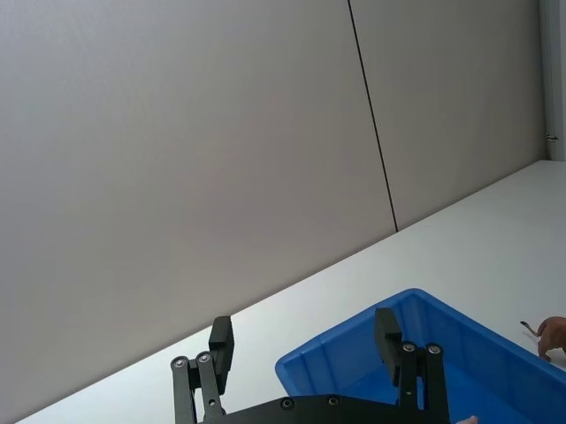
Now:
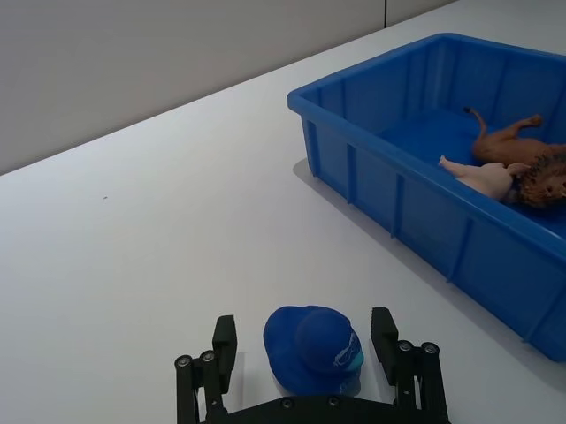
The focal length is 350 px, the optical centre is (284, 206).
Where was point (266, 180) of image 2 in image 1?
out of view
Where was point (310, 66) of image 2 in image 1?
[327, 280]
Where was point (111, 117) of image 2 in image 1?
[162, 337]
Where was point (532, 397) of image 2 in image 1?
out of view
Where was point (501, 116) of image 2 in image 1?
[472, 371]
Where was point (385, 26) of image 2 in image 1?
[396, 230]
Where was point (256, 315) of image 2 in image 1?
out of view
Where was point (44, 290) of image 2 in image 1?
out of view
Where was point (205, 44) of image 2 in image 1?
[237, 273]
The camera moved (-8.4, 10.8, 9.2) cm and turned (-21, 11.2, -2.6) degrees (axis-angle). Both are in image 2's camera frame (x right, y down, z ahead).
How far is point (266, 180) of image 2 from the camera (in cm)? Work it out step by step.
Same point in image 1: out of view, so can't triangulate
Depth ≈ 31.3 cm
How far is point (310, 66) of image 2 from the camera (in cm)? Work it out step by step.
Same point in image 1: (327, 280)
Lens distortion: small
Corrected for the turn = (327, 280) rotated by (21, -11.2, 2.6) degrees = (257, 150)
Shift in y = 150 - 66 = 84 px
Pixels from centre = 150 - 206 = -56 px
Depth = (focal length * move down - pixels from centre * move ahead) / shift = (350 * 10.8 - (-56) * 9.2) / 84 = (3780 - (-515.2)) / 84 = 4295.2 / 84 = 51.1 cm
